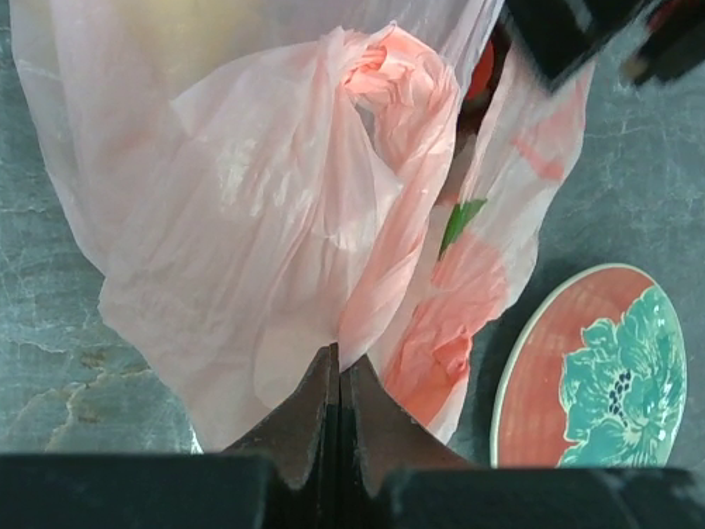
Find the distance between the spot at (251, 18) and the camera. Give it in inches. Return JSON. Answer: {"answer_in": 10.5}
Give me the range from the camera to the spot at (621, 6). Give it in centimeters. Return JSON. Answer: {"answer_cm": 16.3}
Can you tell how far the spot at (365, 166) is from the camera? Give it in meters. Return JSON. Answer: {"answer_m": 0.143}
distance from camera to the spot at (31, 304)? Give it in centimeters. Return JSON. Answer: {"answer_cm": 23.4}
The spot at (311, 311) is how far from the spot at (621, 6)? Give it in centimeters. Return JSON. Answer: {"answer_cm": 12.6}
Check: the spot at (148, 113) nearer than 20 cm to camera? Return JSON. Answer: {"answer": false}
